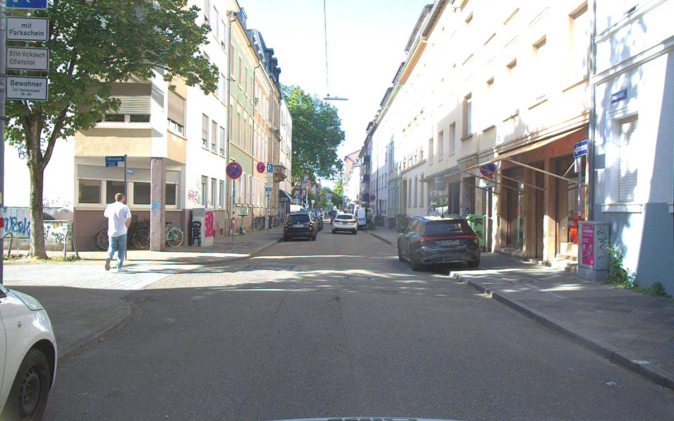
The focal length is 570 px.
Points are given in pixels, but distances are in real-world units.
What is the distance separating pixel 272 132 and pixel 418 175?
1870 cm

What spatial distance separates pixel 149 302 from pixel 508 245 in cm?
1356

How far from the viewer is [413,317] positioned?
8.20m

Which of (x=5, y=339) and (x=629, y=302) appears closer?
(x=5, y=339)

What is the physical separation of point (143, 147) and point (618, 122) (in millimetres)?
14516

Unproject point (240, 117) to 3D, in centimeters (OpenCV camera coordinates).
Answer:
(-633, -530, 3529)

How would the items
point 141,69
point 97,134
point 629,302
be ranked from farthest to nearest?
1. point 97,134
2. point 141,69
3. point 629,302

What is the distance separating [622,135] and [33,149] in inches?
593

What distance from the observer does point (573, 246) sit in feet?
48.7

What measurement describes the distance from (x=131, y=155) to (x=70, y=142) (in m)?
2.07

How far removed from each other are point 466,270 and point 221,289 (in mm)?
6542

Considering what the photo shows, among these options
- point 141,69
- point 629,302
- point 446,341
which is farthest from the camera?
point 141,69

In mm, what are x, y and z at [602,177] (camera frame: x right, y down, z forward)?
(5765, -619, 12549)

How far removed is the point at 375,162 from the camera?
245ft

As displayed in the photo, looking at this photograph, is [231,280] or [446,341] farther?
[231,280]

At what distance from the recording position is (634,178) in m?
11.6

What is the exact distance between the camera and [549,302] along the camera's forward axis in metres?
9.44

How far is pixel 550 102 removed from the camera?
15657 millimetres

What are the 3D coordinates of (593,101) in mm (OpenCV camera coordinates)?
(5695, -2285, 12891)

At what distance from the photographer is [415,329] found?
7.38 metres

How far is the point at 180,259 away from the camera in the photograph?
17.2 m

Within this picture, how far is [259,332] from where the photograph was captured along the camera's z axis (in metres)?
7.19

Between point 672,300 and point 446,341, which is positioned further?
point 672,300
